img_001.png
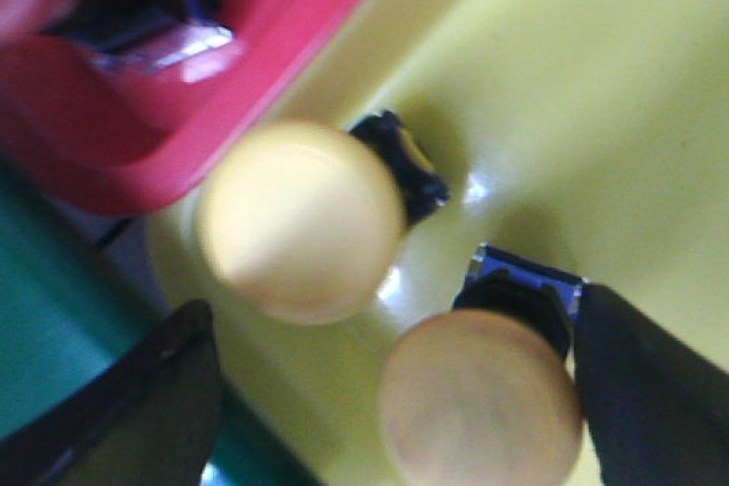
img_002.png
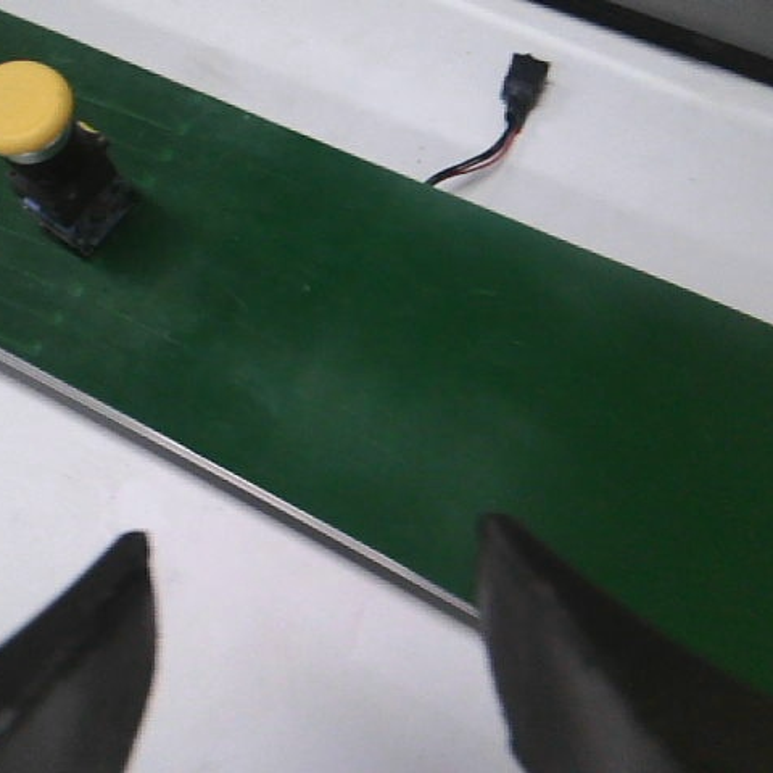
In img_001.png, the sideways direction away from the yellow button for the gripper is left.
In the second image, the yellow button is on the left.
